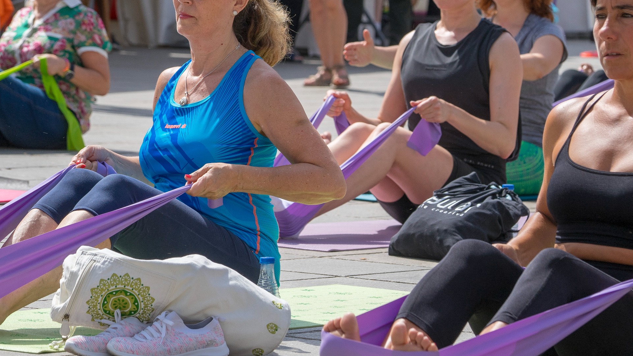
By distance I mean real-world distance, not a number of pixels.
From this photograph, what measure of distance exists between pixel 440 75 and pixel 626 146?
4.88 metres

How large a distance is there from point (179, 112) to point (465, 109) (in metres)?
3.69

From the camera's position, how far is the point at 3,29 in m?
22.5

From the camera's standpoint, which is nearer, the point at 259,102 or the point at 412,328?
the point at 412,328

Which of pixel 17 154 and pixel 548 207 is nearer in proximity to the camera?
pixel 548 207

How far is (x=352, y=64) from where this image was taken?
430 inches

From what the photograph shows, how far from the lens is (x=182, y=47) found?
2814cm

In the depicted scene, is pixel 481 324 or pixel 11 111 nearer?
pixel 481 324

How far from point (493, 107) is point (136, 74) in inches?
524

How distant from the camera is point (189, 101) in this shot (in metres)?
6.87

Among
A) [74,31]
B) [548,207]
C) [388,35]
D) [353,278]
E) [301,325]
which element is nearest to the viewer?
[548,207]

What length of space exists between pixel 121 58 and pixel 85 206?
66.1ft

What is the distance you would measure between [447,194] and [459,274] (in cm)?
465

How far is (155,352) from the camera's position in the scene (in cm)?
576

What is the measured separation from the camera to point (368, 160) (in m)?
9.97

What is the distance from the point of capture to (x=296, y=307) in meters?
7.31

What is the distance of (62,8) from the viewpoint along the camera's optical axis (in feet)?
44.1

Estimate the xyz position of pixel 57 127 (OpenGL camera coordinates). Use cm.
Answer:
(-162, 31, -1413)

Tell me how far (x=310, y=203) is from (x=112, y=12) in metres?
22.6

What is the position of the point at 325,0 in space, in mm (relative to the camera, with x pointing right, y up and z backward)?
(79, 1523, -19366)

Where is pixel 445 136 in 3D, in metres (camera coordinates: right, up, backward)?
(0.60, 0.19, -10.53)

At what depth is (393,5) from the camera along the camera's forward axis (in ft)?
86.3

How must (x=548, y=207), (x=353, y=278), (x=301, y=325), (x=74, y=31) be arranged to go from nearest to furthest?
1. (x=548, y=207)
2. (x=301, y=325)
3. (x=353, y=278)
4. (x=74, y=31)
